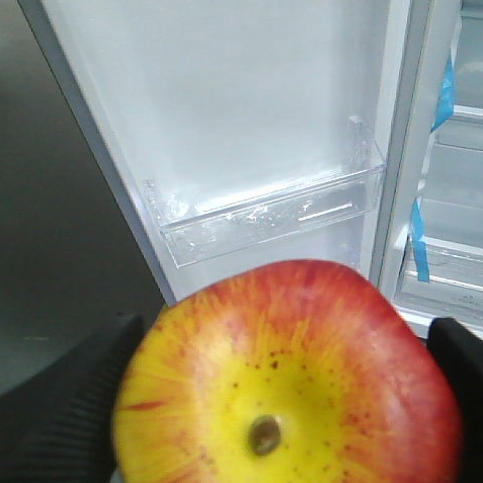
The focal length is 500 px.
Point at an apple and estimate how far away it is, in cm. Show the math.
Position in the image: (284, 377)
Opposite edges: (126, 373), (440, 373)
Size in pixels = 440 - 126 = 314 px
True size ≈ 5.9 cm
Distance from the camera = focal length * true size / size in pixels = 500 * 5.9 / 314 = 9.4 cm
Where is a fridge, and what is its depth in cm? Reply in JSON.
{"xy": [421, 144], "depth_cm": 85.3}
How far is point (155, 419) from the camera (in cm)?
8.7
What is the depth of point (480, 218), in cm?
131.7
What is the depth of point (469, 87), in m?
1.185
